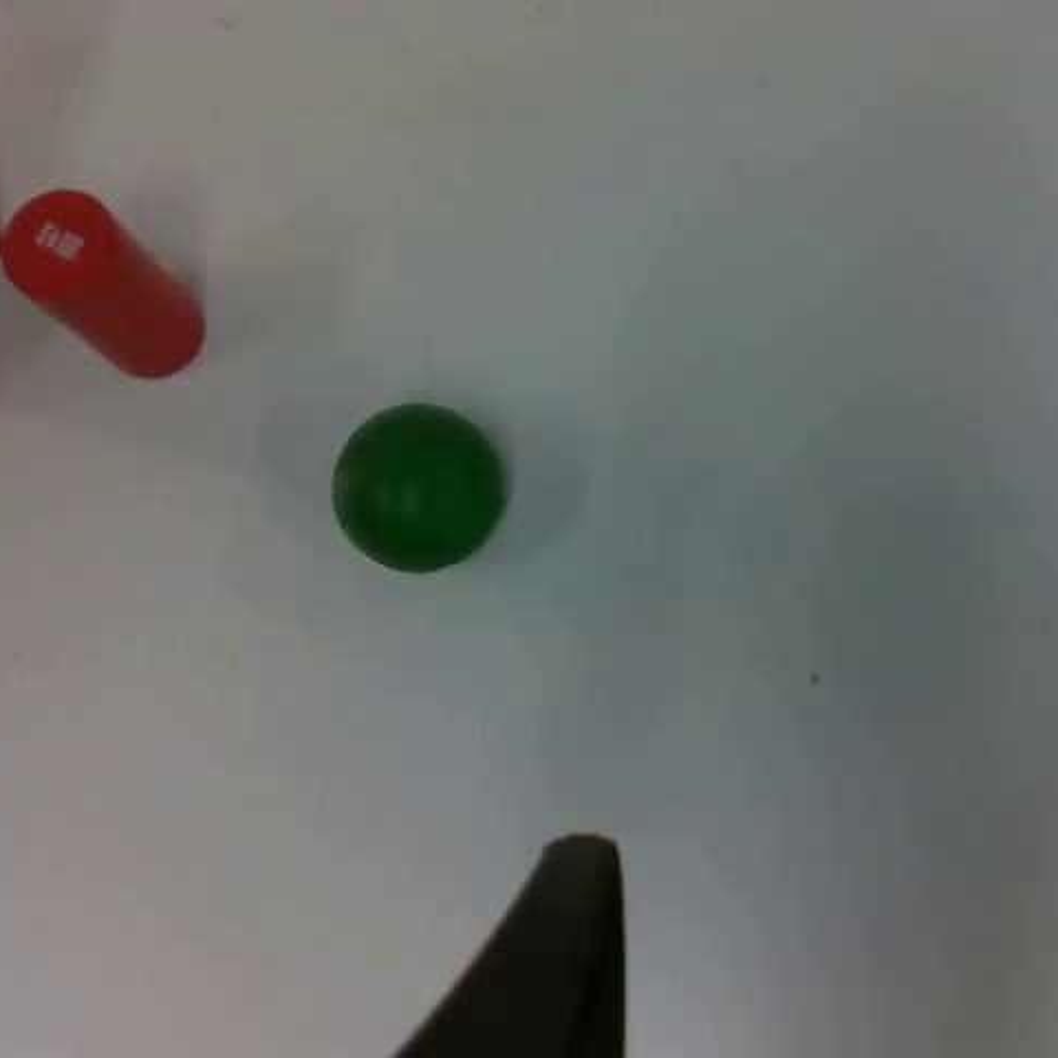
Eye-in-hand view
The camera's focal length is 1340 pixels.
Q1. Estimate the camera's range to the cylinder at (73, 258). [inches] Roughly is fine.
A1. It's about 13 in away.

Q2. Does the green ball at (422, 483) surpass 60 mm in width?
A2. No

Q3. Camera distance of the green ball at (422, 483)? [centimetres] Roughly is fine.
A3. Close to 34 cm.

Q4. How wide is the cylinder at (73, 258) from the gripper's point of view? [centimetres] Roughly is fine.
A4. It's about 3 cm across.

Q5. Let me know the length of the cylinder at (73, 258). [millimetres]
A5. Around 62 mm, longest side.

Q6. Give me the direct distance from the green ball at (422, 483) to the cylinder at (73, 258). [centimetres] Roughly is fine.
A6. Roughly 10 cm in a straight line.

